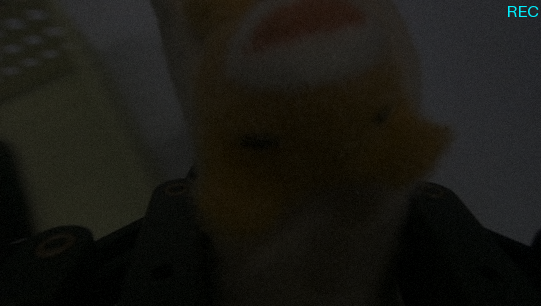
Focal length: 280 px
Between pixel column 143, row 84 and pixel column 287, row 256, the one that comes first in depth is pixel column 287, row 256.
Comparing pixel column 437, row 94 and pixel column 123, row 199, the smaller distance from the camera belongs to pixel column 123, row 199.
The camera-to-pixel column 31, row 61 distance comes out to 21 cm.
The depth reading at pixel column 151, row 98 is 23 cm.
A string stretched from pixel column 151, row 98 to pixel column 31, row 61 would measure 9 cm.
